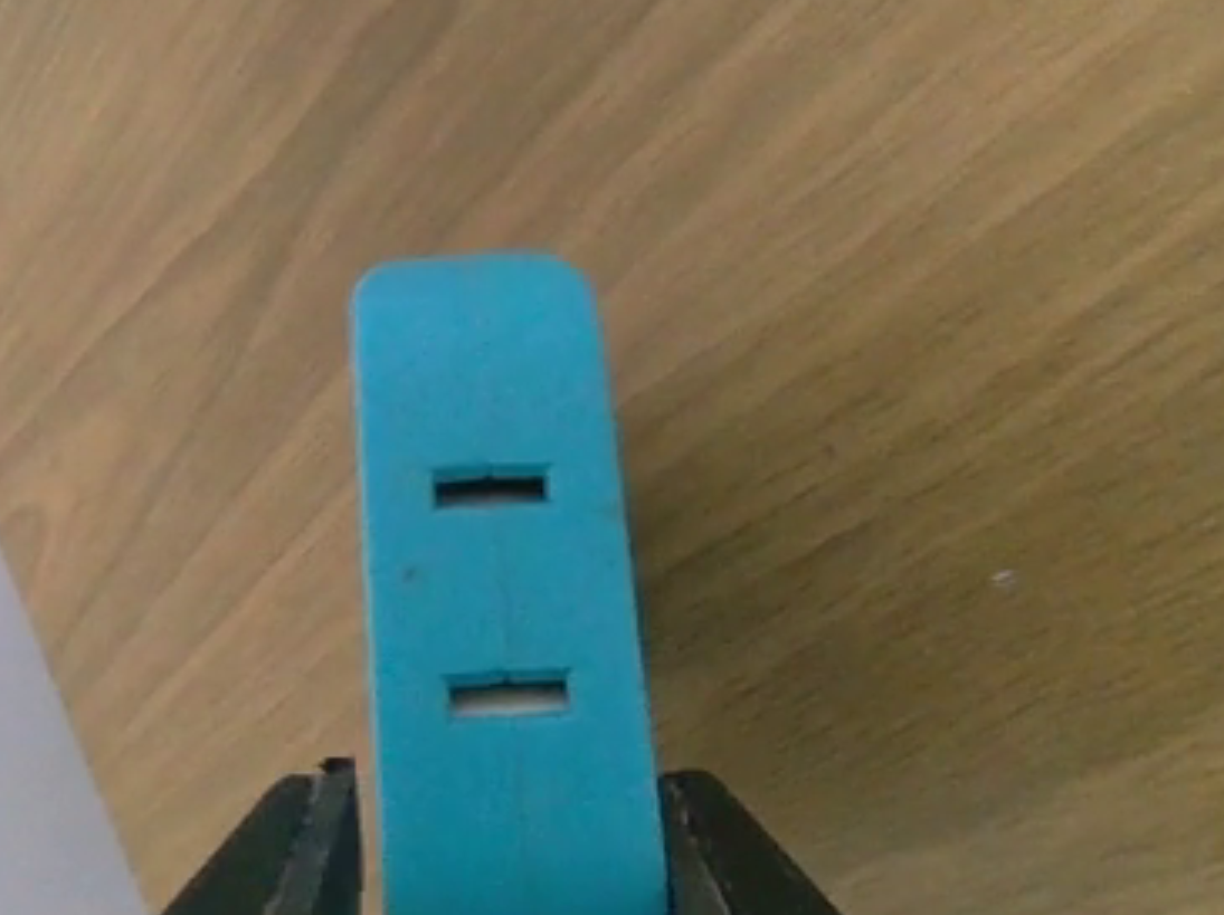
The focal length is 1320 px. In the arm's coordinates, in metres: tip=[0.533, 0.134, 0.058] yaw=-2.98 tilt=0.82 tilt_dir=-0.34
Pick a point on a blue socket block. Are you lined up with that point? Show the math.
Blue socket block: pixel (497, 708)
Where the gripper would land if it went straight down: (790, 709)
Error right in the picture: about 0.011 m, after correcting for the viewing angle (in raw pixels, the point is left of the landing spot)
Error up in the picture: about 0.015 m
Picture right, in the arm's axes = (cos(yaw), sin(yaw)) = (cos(-2.98), sin(-2.98)) = (-0.987, -0.161)
Picture up, in the arm's axes = (-sin(yaw), cos(yaw)) = (0.161, -0.987)
Move = error right * picture right + error up * picture up = 0.011 * (-0.987, -0.161) + 0.015 * (0.161, -0.987) = (-0.008, -0.017) m
Goal = tip + move = (0.533, 0.134) + (-0.008, -0.017) = (0.525, 0.117) m
Distance to move = sqrt((-0.008)^2 + (-0.017)^2) = 0.019 m
Lined up (within 0.02 m)? 0.019 < 0.02, so yes
